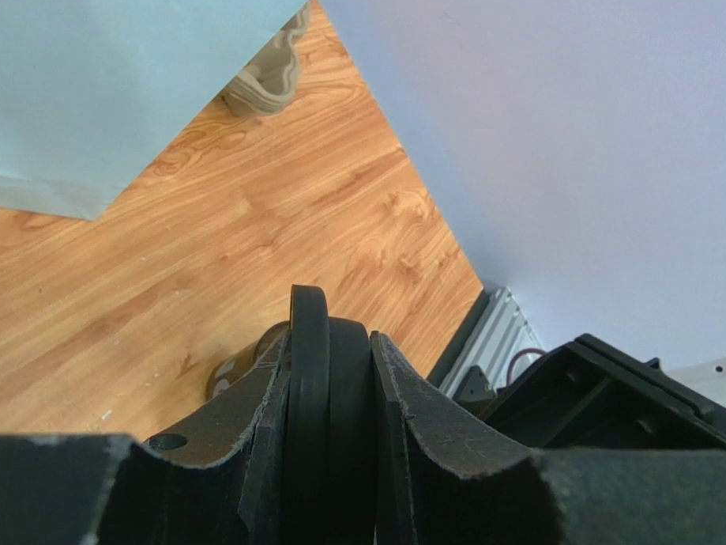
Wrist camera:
### How far away from the viewer does the black lid located at (329, 417) sit in centimetres?
About 11.2cm

### How distant is the spot at pixel (415, 48) from the black lid located at (329, 417) in centimetres?
About 76.7cm

### Verify: the spot at pixel (225, 22) has smaller depth from the camera than the spot at pixel (129, 308).
Yep

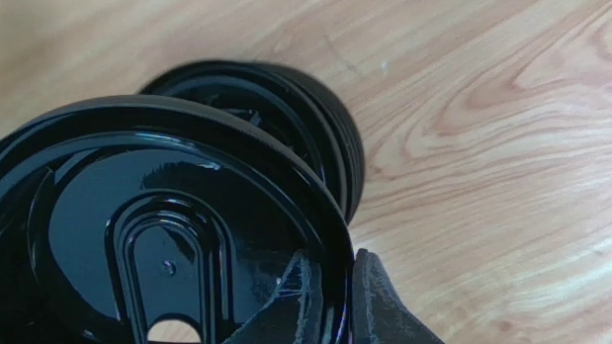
### How far away from the viewer does the spot at pixel (53, 242) sit in centimetres?
About 15.8cm

### How distant is the spot at pixel (268, 183) from the black lid located at (131, 256) in centimetres?
About 4.3cm

### Verify: the spot at pixel (127, 287) has smaller depth from the camera than the spot at pixel (595, 65).
Yep

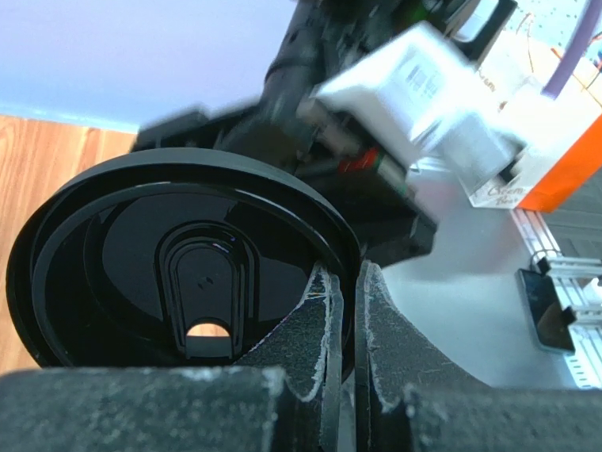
### How far away from the viewer does the spot at pixel (259, 275) sit in centimetres?
About 15.2cm

### How distant is the spot at pixel (306, 327) from the spot at pixel (188, 336) in centimetres?
About 7.3cm

### Verify: the spot at pixel (188, 336) has smaller depth from the camera than the spot at pixel (503, 247).
Yep

